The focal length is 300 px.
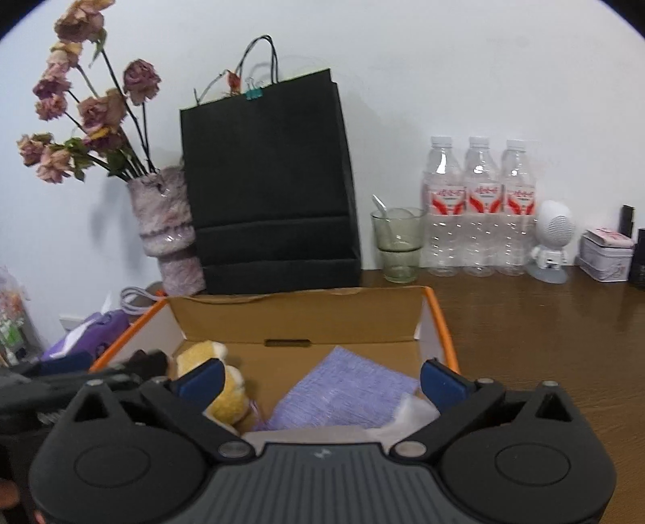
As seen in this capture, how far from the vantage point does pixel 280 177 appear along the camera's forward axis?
39.2cm

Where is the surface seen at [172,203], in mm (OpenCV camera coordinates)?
(-259, -148, 450)

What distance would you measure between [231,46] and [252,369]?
1.780 feet

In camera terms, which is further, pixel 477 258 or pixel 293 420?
pixel 477 258

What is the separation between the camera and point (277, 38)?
377 millimetres

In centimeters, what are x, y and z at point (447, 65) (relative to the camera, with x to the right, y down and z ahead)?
(19.8, -36.1, 35.2)

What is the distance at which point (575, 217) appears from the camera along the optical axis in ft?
1.344

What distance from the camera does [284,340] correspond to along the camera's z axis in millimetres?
362

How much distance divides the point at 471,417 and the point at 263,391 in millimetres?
261

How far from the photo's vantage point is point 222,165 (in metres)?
0.400

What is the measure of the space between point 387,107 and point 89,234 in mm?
831

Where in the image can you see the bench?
(524, 322)

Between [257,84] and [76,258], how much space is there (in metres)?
0.790

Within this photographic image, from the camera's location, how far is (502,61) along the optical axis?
1.049 ft

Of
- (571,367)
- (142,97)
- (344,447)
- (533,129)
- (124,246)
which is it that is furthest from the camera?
(124,246)

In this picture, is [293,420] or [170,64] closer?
[293,420]

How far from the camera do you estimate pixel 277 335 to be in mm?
360

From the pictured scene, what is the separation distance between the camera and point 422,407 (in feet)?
0.686
